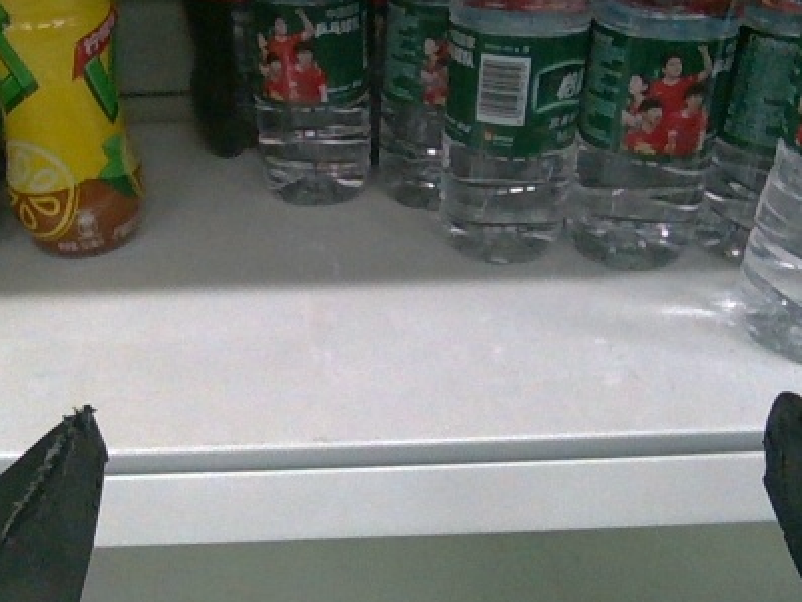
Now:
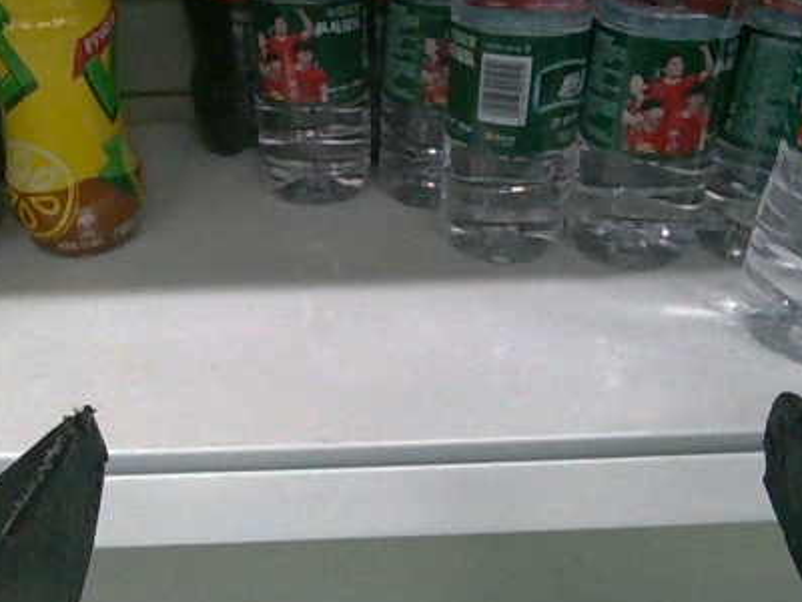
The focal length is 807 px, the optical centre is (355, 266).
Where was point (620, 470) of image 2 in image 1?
[619, 470]
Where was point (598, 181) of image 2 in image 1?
[597, 182]
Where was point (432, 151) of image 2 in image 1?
[431, 152]
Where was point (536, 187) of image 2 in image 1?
[535, 188]
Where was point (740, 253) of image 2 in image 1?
[739, 254]
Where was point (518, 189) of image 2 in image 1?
[517, 190]
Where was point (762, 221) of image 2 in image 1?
[760, 221]
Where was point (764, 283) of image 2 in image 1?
[763, 284]
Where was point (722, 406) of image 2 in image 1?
[721, 406]
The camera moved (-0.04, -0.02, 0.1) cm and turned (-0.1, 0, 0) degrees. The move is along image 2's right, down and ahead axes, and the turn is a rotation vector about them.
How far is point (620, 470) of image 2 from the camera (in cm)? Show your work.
Match in image 1: (619, 470)
Lens distortion: small
Corrected for the turn = (619, 470) rotated by (0.1, 0, 0) degrees = (619, 469)
Shift in x = 619 - 620 = -1 px, too small to triangulate
Depth ≈ 29.5 cm
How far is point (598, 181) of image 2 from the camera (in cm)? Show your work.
Match in image 1: (597, 182)
Lens distortion: small
Corrected for the turn = (597, 182) rotated by (0.1, 0, 0) degrees = (597, 181)
Shift in x = 597 - 598 = -1 px, too small to triangulate
Depth ≈ 38.1 cm
